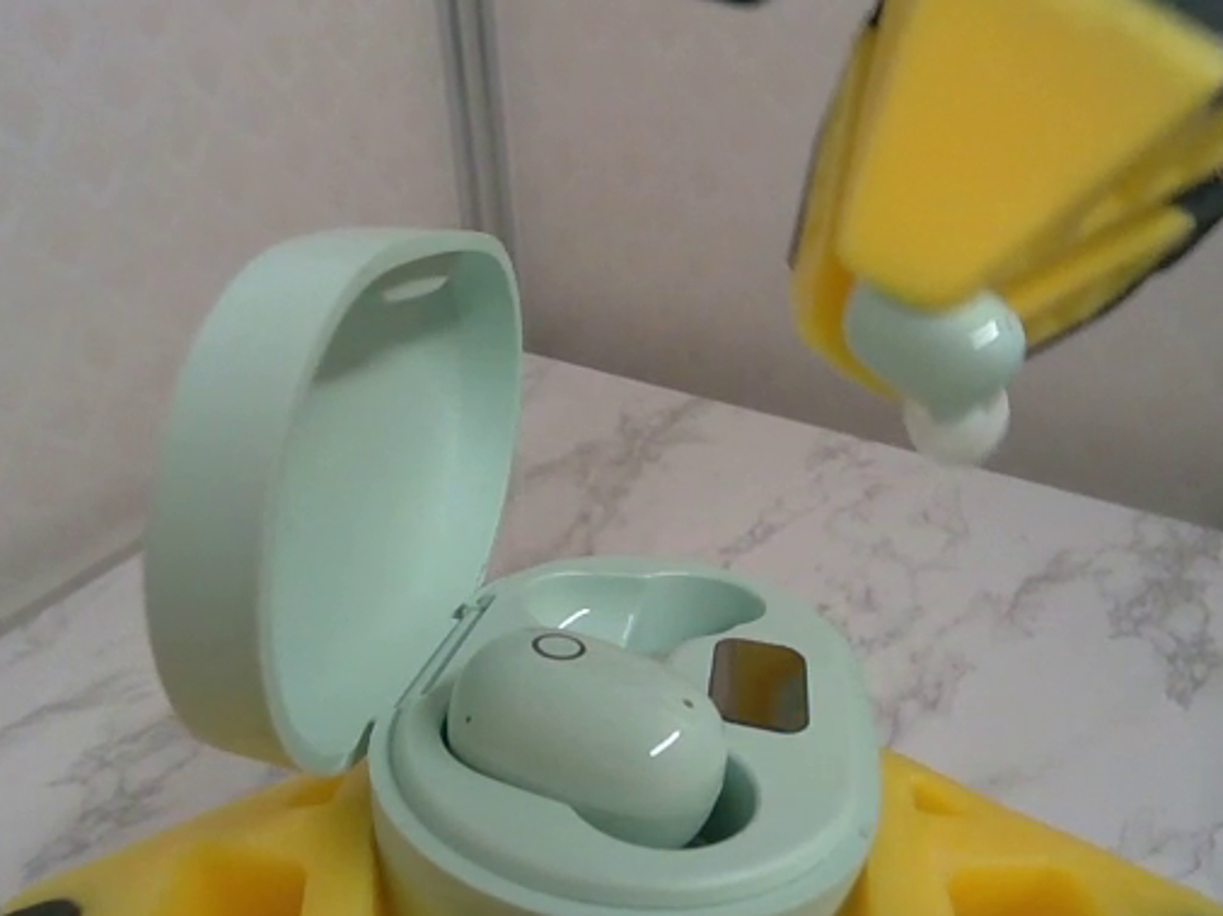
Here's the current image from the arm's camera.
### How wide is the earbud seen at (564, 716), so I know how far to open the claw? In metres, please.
0.012 m

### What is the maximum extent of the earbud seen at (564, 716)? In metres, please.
around 0.021 m

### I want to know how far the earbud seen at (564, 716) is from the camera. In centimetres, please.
That's 6.5 cm.

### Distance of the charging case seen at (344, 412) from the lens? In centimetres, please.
It's 8.3 cm away.

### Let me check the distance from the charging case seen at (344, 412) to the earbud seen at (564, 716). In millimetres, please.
My estimate is 35 mm.

